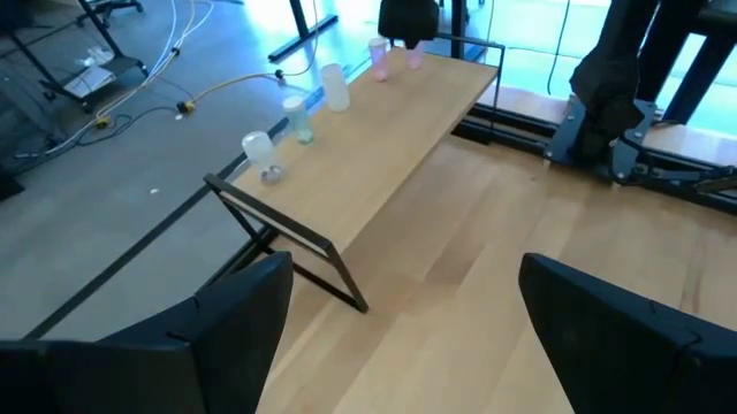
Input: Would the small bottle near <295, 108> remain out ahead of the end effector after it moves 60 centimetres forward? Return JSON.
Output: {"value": false}
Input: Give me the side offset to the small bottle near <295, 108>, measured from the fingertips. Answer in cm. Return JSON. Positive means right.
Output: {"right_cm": -10.9}
